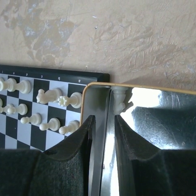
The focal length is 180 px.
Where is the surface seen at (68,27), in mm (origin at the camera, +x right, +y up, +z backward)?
(-37, 90, -229)

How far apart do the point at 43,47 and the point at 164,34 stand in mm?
167

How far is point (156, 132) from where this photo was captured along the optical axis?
6.53 inches

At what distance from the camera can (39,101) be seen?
194mm

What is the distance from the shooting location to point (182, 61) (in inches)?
6.12

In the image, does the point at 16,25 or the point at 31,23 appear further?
the point at 16,25

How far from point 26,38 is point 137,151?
0.868ft

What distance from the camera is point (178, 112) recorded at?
6.04 inches

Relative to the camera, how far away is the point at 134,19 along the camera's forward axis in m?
0.18

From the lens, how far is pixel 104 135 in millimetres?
194

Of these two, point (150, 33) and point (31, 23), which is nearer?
point (150, 33)

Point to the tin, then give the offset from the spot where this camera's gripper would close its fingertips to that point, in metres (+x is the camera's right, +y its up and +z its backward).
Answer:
(175, 90), offset (0.059, 0.024, 0.004)

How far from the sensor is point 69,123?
20.3cm

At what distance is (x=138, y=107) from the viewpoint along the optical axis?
0.572ft

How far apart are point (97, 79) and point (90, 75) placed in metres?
0.01

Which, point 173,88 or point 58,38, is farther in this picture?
point 58,38

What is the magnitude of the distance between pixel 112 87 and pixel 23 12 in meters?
0.20

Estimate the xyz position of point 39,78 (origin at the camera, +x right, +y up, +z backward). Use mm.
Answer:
(-76, 25, -237)
